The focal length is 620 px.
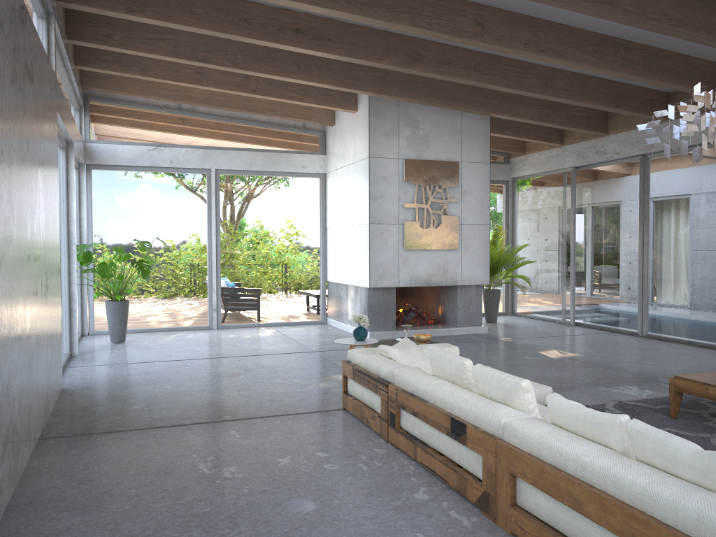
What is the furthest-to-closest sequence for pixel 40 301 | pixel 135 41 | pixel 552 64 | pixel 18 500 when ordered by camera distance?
pixel 552 64, pixel 135 41, pixel 40 301, pixel 18 500

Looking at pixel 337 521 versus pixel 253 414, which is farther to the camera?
pixel 253 414

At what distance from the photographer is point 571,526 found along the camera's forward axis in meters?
2.55

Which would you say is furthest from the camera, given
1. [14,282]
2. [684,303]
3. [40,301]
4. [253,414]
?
[684,303]

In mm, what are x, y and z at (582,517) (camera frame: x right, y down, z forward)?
(905, 1003, 2496)

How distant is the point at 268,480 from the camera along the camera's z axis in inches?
144

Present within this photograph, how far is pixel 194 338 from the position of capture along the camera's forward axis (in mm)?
9327

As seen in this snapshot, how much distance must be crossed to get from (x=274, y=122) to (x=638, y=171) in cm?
595

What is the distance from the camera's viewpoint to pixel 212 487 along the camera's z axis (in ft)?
11.6

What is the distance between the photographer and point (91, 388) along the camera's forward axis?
6.04 metres

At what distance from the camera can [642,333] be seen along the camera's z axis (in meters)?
9.40

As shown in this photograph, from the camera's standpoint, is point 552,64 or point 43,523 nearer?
point 43,523

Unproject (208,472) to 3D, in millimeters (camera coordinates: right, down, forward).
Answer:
(-912, 1240, 3772)

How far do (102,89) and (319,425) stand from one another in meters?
6.89

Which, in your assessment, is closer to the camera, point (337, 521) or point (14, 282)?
point (337, 521)

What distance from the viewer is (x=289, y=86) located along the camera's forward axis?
29.8 ft

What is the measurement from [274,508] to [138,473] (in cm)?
104

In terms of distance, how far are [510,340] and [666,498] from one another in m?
6.99

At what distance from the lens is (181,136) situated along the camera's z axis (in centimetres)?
1019

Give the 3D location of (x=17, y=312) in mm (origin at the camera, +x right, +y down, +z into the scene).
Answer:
(-2029, 261, 3699)

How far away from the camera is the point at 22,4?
13.3 feet

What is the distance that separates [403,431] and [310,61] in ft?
18.1

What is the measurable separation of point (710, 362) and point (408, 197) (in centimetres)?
448
